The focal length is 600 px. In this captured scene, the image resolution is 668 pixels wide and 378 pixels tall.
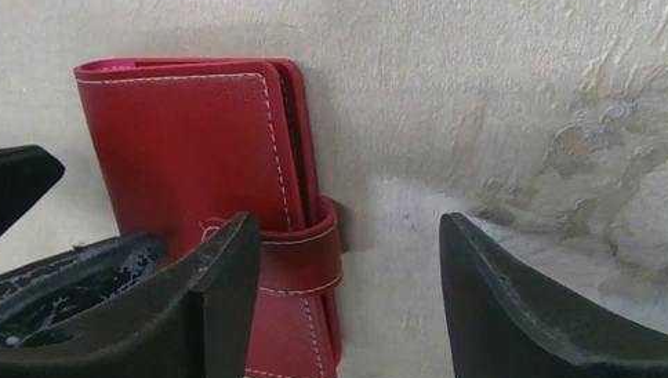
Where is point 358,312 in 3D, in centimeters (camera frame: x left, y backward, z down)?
(-0.8, -19.1, 3.9)

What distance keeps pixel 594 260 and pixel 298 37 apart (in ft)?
0.310

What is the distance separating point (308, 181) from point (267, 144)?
18mm

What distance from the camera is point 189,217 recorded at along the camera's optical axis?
0.589 ft

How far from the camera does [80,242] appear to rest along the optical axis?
0.801 ft

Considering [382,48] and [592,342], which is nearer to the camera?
[592,342]

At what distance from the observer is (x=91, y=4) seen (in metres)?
0.187

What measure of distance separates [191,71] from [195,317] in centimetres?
8.4

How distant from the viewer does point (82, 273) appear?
0.152m

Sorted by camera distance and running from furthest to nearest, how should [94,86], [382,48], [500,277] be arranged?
[94,86]
[382,48]
[500,277]

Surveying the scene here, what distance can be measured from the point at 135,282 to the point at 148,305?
0.280ft

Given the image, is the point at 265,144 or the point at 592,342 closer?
the point at 592,342

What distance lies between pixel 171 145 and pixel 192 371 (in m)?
0.091

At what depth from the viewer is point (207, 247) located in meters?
0.120

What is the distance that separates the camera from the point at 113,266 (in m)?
0.161

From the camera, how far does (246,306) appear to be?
13.4cm

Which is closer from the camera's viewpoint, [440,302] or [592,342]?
[592,342]

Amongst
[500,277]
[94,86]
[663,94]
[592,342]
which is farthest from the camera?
[94,86]

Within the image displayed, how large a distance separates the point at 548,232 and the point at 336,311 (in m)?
0.074

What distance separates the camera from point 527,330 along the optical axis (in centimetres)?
7.8

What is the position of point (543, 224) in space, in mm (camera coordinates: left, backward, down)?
(-53, -149, 9)

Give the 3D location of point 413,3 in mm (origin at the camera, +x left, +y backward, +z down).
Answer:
(-19, -140, -44)

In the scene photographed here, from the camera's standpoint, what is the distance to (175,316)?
0.280 ft
